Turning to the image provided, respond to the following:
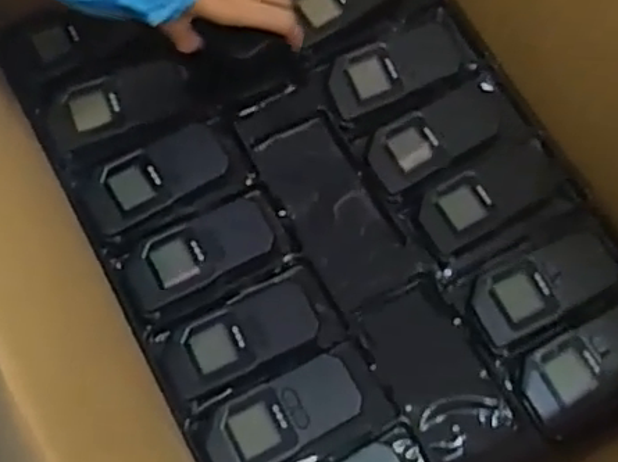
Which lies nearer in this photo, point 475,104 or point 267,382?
point 267,382

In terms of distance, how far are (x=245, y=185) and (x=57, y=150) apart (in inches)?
5.94

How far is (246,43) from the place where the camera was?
1.961 ft

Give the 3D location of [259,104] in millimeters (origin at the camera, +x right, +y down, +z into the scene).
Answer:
(-41, -104, 640)

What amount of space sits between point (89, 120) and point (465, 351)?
0.35 metres

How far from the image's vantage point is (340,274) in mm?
607

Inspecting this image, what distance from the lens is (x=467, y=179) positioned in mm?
610

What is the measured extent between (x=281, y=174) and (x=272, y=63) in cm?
9.5

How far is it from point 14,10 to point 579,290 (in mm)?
494

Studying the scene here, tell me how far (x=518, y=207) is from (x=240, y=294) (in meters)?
0.23

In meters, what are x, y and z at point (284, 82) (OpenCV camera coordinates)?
(-0.021, -0.124, 0.645)

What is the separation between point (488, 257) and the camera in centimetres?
59.9

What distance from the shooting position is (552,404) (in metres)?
0.55

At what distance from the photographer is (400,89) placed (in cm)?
63.9

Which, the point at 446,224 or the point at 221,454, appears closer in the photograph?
the point at 221,454

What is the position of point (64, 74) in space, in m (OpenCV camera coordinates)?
(-0.199, -0.127, 0.631)

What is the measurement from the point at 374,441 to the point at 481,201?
203 millimetres

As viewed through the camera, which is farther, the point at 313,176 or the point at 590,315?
the point at 313,176

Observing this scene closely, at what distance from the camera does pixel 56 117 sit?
0.63 meters

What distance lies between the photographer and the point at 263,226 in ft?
2.01

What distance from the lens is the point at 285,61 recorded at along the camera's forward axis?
0.65 m
